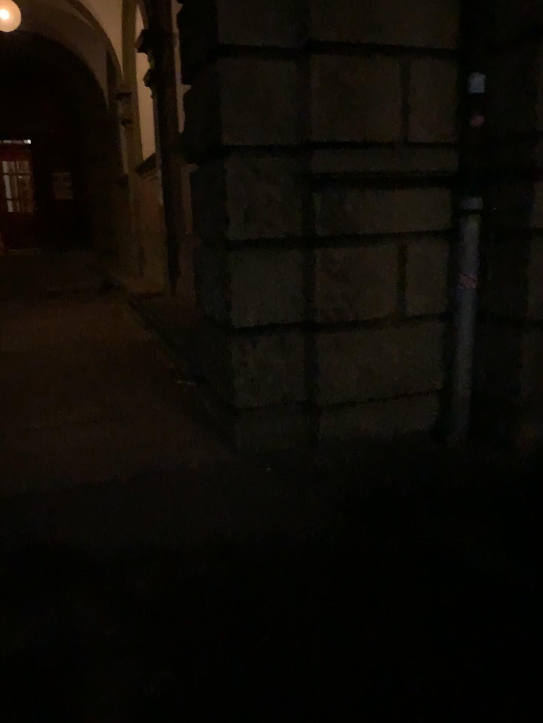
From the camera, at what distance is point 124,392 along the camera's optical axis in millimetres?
4918

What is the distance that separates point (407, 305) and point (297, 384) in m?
0.83

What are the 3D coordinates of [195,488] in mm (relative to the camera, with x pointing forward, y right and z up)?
(3311, -412, -741)

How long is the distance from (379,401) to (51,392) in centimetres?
268

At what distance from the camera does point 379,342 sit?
3713 mm

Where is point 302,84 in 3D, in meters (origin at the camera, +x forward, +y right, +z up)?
(3.31, 0.18, 1.47)

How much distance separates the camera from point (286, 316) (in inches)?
142

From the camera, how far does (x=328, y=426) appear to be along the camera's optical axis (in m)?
3.76

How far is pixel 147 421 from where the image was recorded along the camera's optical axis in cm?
434

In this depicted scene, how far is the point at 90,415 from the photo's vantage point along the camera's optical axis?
4.43m

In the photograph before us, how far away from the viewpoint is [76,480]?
11.3 ft

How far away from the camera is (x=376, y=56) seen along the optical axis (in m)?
3.32

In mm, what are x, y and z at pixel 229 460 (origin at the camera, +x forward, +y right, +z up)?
(3641, -249, -644)

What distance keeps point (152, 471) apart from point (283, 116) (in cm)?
216

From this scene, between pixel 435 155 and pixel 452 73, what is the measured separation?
0.45 meters

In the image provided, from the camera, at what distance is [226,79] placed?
3.26 m
